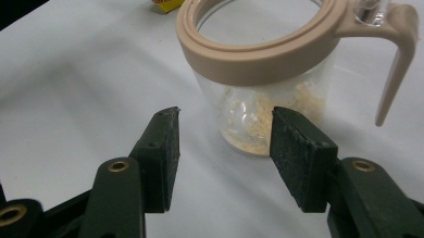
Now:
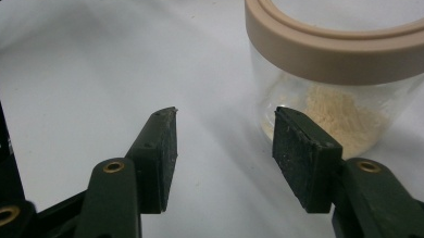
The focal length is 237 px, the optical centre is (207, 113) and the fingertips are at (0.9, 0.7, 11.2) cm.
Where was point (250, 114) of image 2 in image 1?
[210, 122]
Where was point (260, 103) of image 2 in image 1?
[216, 114]
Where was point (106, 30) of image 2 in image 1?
[80, 73]
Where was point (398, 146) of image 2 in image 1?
[335, 133]
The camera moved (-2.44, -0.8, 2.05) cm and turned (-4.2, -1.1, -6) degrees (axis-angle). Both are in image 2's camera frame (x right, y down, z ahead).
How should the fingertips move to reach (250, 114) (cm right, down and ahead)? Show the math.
Match in image 1: (210, 122)
Lens distortion: small
Corrected for the turn = (210, 122) rotated by (4.2, 1.1, 6) degrees = (214, 105)
Shift in x = 214 - 250 = -36 px
Pixels from centre = 214 - 207 = 7 px
Depth = (focal length · move right - pixels from centre · move ahead) / shift = (237 · (-2.44) - 7 · 2.05) / (-36) = (-578.28 - 14.35) / (-36) = -592.63 / (-36) = 16.5 cm
Right of the camera = (x - centre x) · depth / focal length = (250 - 207) · 16.5 / 237 = 3.0 cm
Down from the camera = (y - centre y) · depth / focal length = (114 - 113) · 16.5 / 237 = 0.1 cm
From the fingertips = (right, down, depth) - fingertips = (3.0, 0.1, 16.5) - (0.9, 0.7, 11.2) = (2.1, -0.6, 5.3) cm
Between the fingers? no
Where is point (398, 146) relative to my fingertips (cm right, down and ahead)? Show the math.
Match in image 1: (335, 133)
Lens distortion: small
Corrected for the turn = (335, 133) rotated by (4.2, 1.1, 6) degrees = (338, 129)
Shift in x = 338 - 398 = -60 px
Pixels from centre = 338 - 207 = 131 px
Depth = (focal length · move right - pixels from centre · move ahead) / shift = (237 · (-2.44) - 131 · 2.05) / (-60) = (-578.28 - 268.55) / (-60) = -846.83 / (-60) = 14.1 cm
Right of the camera ≈ 11.5 cm
Down from the camera ≈ 1.9 cm
From the fingertips = (right, down, depth) - fingertips = (11.5, 1.9, 14.1) - (0.9, 0.7, 11.2) = (10.6, 1.2, 2.9) cm
Between the fingers? no
